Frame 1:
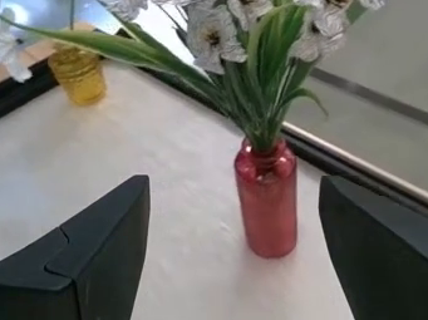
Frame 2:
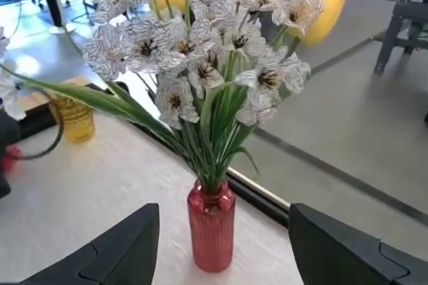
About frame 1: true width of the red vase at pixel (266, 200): 50 millimetres
